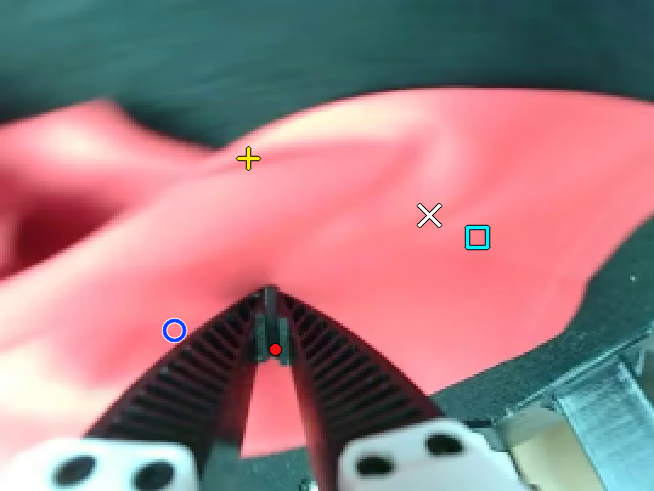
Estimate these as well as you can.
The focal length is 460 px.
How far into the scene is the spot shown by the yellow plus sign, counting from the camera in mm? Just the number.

109

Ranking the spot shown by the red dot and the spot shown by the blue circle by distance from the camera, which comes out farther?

spot shown by the blue circle

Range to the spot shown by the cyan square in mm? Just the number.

135

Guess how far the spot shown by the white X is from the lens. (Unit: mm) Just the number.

127

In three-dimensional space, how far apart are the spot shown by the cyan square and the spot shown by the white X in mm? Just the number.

19

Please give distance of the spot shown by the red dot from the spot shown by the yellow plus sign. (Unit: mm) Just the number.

52

